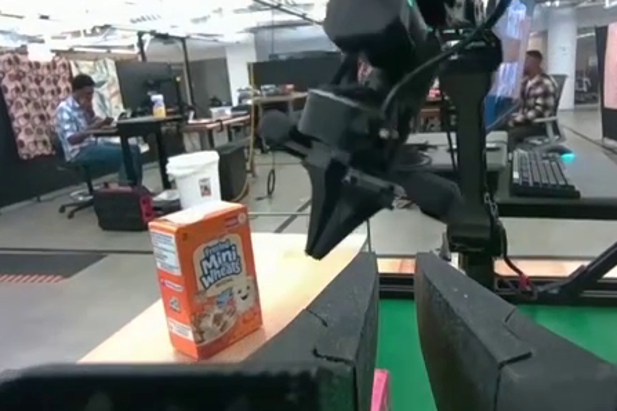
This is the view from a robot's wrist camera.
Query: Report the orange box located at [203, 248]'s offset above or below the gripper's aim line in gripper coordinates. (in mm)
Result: down 115
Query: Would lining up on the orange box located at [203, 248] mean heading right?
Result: No
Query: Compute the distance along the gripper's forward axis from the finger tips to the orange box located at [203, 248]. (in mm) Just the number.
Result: 237
